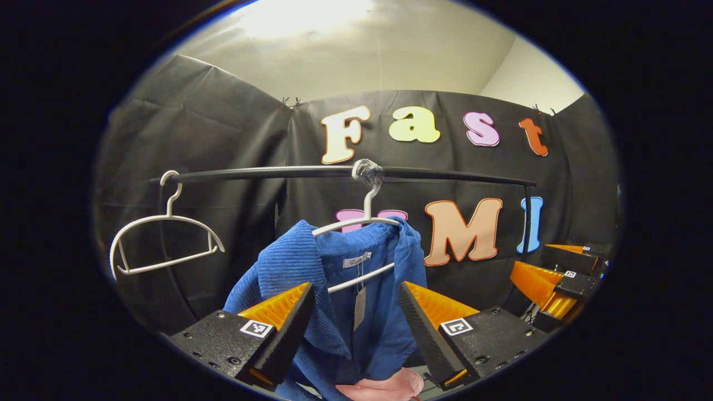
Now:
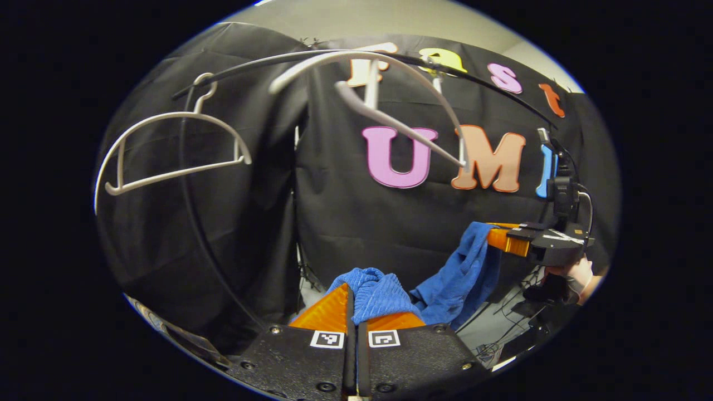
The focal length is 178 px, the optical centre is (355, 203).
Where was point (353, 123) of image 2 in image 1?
[328, 202]
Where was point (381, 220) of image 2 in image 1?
hidden
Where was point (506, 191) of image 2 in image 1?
[483, 258]
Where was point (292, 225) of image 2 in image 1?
hidden
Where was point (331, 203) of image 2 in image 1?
hidden
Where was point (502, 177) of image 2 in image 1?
[477, 247]
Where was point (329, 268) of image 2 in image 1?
hidden
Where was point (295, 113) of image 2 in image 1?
[273, 191]
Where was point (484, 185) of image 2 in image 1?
[459, 258]
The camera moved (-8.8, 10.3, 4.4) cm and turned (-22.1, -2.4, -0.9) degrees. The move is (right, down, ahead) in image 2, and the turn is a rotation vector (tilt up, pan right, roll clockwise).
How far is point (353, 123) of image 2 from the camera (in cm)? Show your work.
Same point in image 1: (328, 202)
Lens distortion: too large to triangulate
Depth: about 73.0 cm
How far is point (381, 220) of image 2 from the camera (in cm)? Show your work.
Same point in image 1: hidden, so can't triangulate
Depth: about 81.1 cm
